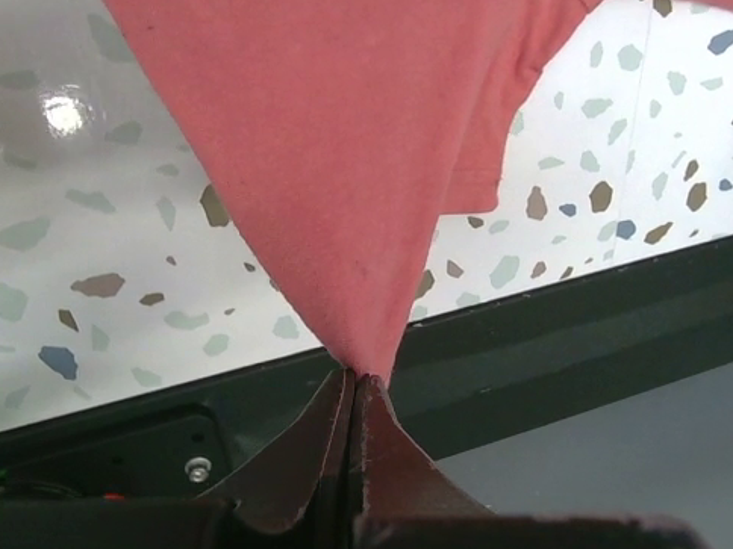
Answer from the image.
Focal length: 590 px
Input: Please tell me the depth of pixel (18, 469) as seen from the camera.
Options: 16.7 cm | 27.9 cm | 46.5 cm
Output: 27.9 cm
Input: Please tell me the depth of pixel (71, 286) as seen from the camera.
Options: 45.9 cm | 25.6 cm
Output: 25.6 cm
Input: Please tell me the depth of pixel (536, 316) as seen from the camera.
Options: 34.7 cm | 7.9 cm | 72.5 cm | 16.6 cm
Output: 34.7 cm
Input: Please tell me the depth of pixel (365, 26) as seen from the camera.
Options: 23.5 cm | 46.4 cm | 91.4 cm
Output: 23.5 cm
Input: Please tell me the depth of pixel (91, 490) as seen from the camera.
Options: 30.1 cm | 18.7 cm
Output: 30.1 cm
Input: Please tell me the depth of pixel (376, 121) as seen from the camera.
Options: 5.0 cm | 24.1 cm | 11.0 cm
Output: 24.1 cm
